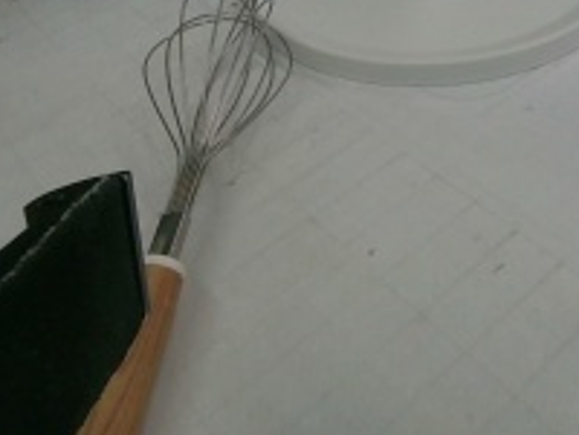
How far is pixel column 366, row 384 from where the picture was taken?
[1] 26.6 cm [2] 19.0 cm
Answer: [2] 19.0 cm
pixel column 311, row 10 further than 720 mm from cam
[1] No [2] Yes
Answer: [1] No
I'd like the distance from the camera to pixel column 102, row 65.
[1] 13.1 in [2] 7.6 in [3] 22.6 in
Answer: [1] 13.1 in
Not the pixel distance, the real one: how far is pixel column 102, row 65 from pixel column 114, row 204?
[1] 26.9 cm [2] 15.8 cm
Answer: [1] 26.9 cm
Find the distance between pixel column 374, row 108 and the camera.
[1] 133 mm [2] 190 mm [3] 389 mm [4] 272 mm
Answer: [4] 272 mm
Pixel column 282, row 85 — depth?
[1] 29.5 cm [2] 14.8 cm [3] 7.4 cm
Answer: [1] 29.5 cm
